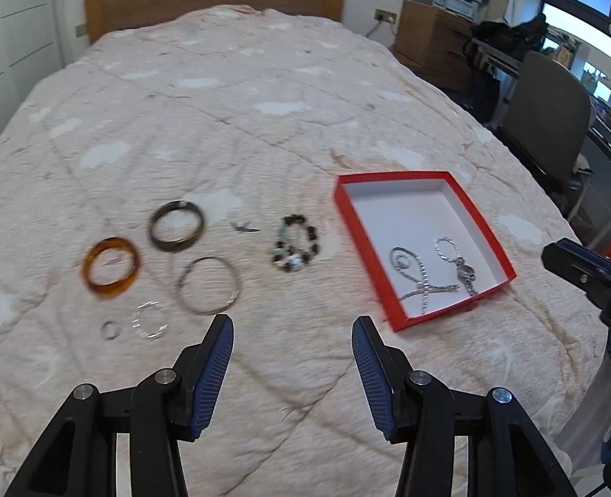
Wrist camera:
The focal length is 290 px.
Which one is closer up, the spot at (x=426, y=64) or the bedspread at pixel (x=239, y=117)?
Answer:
The bedspread at pixel (x=239, y=117) is nearer.
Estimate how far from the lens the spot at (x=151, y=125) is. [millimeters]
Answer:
It's 471mm away.
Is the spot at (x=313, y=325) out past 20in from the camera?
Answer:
no
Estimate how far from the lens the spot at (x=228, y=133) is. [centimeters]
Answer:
47.0cm or so.
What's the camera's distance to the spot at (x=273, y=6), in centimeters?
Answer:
Looks like 122.7cm.
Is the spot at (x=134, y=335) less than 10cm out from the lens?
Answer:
no
